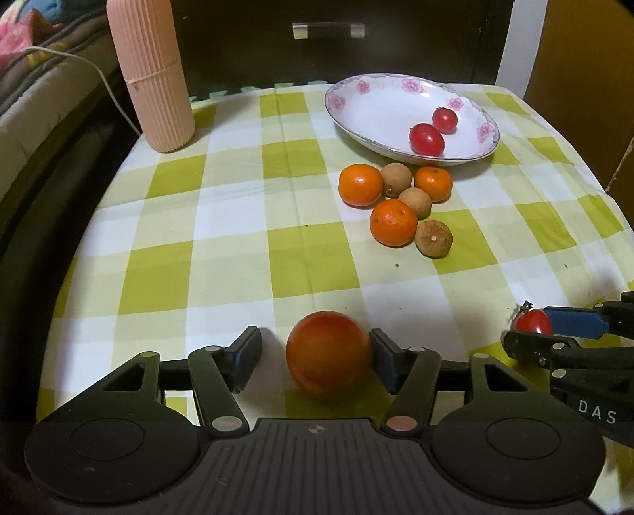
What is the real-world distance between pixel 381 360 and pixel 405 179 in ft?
0.466

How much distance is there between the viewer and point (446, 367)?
0.304 ft

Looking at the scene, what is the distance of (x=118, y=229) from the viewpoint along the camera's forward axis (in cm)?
20.5

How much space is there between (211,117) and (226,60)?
0.305ft

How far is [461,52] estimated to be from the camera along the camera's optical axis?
11.83 inches

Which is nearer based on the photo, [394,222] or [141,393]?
[141,393]

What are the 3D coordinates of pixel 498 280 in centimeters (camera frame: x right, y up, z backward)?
(13.0, -0.9, -18.2)

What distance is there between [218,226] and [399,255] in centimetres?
13.0

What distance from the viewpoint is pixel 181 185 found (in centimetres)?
23.4

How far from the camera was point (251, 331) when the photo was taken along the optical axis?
139 millimetres

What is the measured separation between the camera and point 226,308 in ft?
0.563

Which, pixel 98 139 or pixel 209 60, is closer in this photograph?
pixel 98 139

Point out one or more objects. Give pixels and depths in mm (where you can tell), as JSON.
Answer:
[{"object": "white cable", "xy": [109, 91]}, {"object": "large orange-red tomato", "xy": [328, 358], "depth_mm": 118}, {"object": "tall ribbed pink cup", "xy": [152, 75], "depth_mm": 187}, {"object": "white flowered plate", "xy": [372, 106], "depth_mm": 290}]

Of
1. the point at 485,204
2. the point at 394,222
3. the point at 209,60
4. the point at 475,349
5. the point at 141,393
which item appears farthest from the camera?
the point at 209,60

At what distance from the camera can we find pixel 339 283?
0.183 metres

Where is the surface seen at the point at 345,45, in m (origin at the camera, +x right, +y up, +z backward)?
(0.038, 0.286, -0.302)

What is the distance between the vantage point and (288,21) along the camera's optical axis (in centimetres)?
26.8

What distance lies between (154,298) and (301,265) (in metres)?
0.100
